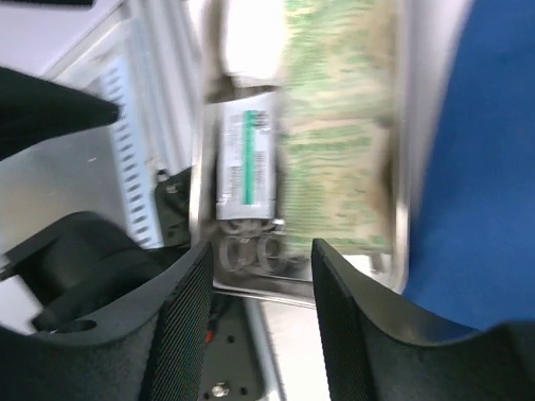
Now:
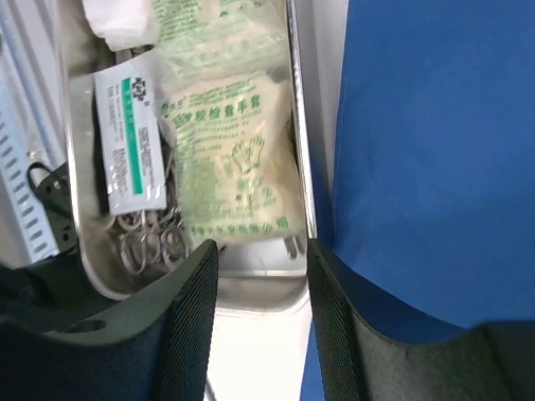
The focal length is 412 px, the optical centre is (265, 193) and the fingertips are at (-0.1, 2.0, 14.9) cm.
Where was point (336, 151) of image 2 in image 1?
[425, 188]
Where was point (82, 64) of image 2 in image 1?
[210, 94]
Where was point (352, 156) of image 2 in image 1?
[439, 192]
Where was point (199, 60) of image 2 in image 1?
[319, 104]
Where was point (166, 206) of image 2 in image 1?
[272, 217]
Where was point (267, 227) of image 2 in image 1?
[362, 243]
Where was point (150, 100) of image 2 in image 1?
[270, 130]
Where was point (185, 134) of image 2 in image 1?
[299, 160]
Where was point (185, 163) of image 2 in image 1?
[296, 184]
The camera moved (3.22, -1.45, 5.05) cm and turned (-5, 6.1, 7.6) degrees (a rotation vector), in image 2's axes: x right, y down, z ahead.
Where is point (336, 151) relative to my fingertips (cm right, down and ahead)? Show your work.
In image 1: (425, 188)
Lens distortion: small
Corrected for the turn = (425, 188) rotated by (5, -6.1, -7.6) degrees = (373, 135)
Disparity in x = 373 - 336 = 37 px
Pixels from centre = 373 - 265 = 108 px
Depth = (focal length · move right - pixels from centre · move ahead) / disparity = (412 · 3.22 - 108 · 5.05) / 37 = (1326.64 - 545.4) / 37 = 781.24 / 37 = 21.1 cm
Right of the camera = (x - centre x) · depth / focal length = (336 - 265) · 21.1 / 412 = 3.6 cm
Down from the camera = (y - centre y) · depth / focal length = (151 - 193) · 21.1 / 412 = -2.2 cm
From the fingertips = (right, down, depth) - fingertips = (3.6, -2.2, 21.1) - (-0.1, 2.0, 14.9) = (3.7, -4.2, 6.2) cm
Between the fingers? no
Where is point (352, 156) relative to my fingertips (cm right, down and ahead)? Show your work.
In image 1: (439, 192)
Lens distortion: small
Corrected for the turn = (439, 192) rotated by (5, -6.1, -7.6) degrees = (386, 137)
Disparity in x = 386 - 352 = 34 px
Pixels from centre = 386 - 265 = 121 px
Depth = (focal length · move right - pixels from centre · move ahead) / disparity = (412 · 3.22 - 121 · 5.05) / 34 = (1326.64 - 611.05) / 34 = 715.59 / 34 = 21.0 cm
Right of the camera = (x - centre x) · depth / focal length = (352 - 265) · 21.0 / 412 = 4.4 cm
Down from the camera = (y - centre y) · depth / focal length = (156 - 193) · 21.0 / 412 = -1.9 cm
From the fingertips = (right, down, depth) - fingertips = (4.4, -1.9, 21.0) - (-0.1, 2.0, 14.9) = (4.5, -3.9, 6.1) cm
Between the fingers? no
